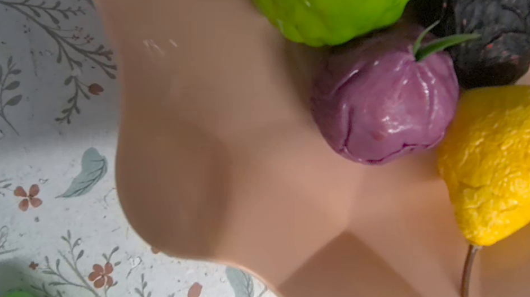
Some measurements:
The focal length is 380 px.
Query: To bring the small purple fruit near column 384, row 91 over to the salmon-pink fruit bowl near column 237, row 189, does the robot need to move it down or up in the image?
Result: Down.
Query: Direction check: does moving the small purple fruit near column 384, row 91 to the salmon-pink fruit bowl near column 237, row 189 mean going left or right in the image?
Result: Left.
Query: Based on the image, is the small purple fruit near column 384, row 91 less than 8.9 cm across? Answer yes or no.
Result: Yes.
